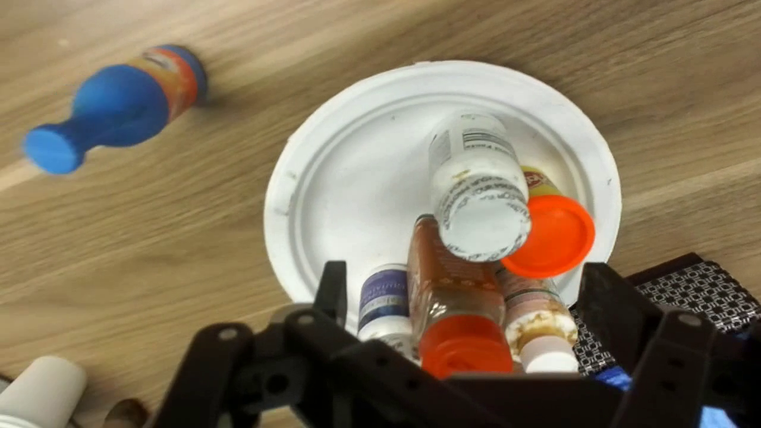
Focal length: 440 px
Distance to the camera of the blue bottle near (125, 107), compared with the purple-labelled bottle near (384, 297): closer.
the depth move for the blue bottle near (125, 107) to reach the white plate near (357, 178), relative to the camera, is farther
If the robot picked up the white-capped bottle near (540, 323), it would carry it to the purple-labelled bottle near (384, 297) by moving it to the left in the frame.
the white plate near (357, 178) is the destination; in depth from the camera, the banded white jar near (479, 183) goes farther
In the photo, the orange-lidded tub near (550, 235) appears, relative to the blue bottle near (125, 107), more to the right.
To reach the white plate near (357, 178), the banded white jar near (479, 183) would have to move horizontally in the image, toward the left.
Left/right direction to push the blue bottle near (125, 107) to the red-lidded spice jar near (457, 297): right.
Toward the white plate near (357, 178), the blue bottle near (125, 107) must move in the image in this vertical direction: down.
